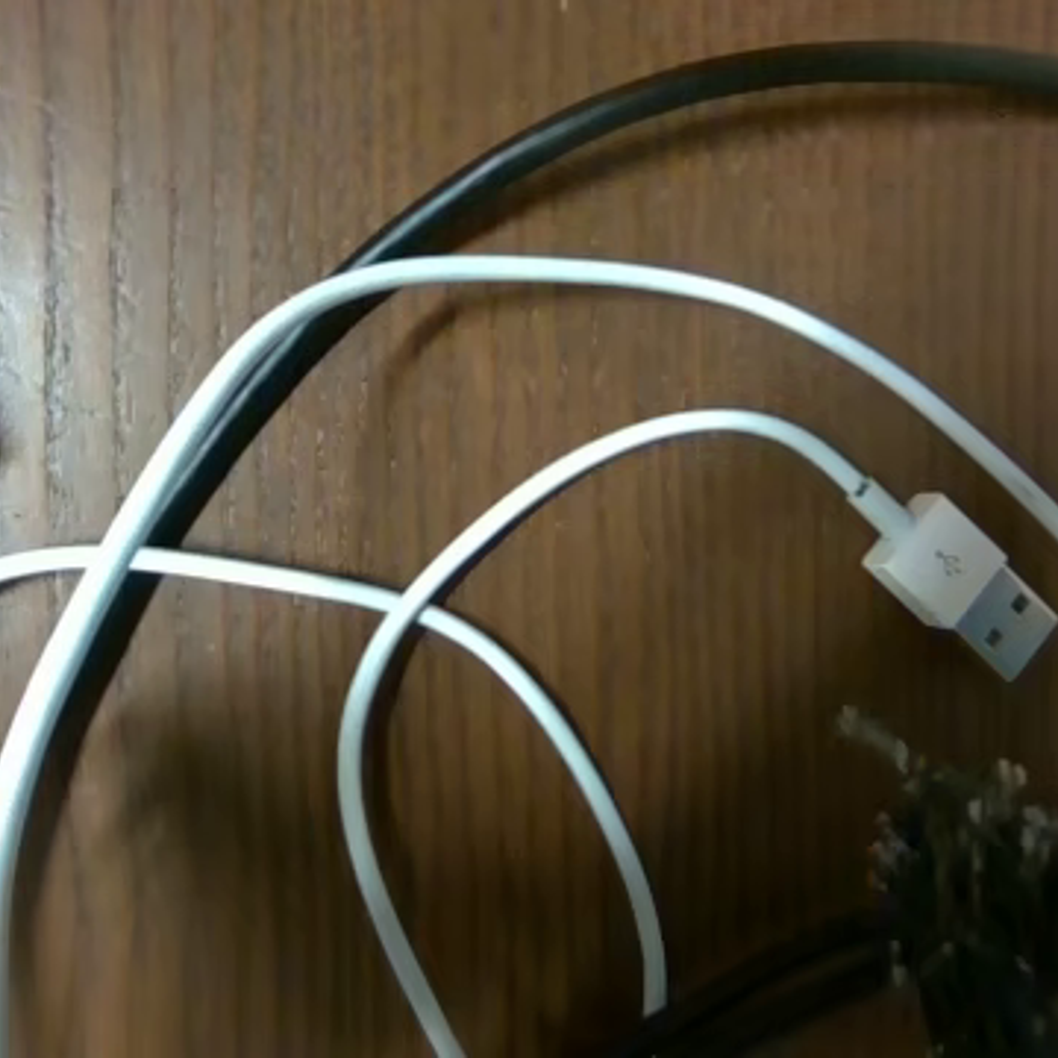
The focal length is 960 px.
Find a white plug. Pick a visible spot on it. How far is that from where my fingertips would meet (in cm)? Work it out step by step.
Where the fingertips would meet: pixel (392, 874), depth ≈ 9.5 cm
White plug: pixel (941, 568), depth ≈ 12.9 cm
Ahead = object depth - fingertip depth = 12.9 - 9.5 = 3.4 cm
Right of the fingertips ≈ 7.5 cm
Down from the fingertips ≈ -2.9 cm
Total distance = √(ahead² + right² + down²) = √(3.4² + 7.5² + (-2.9)²) = 8.7 cm
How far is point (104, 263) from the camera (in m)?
0.122
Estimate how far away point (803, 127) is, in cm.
12.6
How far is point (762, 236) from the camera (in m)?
0.127
